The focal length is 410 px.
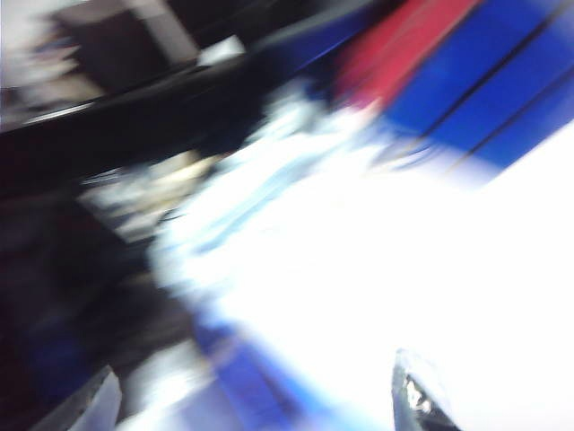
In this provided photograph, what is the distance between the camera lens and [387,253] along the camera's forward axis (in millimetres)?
570

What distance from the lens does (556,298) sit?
1.306 ft

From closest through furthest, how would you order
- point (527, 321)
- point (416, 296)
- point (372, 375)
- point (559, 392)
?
1. point (559, 392)
2. point (527, 321)
3. point (372, 375)
4. point (416, 296)

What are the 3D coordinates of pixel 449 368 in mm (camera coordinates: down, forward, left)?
(152, 403, -155)

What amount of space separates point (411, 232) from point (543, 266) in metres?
0.177

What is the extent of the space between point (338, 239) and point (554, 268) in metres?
0.304

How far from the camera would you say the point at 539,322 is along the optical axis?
0.390 metres

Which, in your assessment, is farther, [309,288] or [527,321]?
[309,288]

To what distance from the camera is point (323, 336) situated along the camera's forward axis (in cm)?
52.0

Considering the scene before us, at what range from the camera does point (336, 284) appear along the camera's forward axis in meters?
0.579

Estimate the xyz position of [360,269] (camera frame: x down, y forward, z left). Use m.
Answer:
(0.078, 0.574, -0.097)

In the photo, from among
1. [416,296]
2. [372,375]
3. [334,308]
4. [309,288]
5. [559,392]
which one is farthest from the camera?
[309,288]

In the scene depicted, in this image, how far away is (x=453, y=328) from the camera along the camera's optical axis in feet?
1.419

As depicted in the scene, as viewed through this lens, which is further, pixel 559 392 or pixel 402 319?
pixel 402 319

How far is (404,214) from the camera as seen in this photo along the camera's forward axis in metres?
0.613

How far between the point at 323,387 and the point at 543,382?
0.717 ft

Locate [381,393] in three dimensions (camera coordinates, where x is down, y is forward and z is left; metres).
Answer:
(0.184, 0.421, -0.092)

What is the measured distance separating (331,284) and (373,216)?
0.137m

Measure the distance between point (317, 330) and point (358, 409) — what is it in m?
0.127

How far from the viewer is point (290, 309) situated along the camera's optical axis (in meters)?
0.592

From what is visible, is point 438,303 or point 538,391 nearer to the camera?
point 538,391

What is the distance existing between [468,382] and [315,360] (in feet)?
0.589

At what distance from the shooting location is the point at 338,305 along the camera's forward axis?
0.545 meters
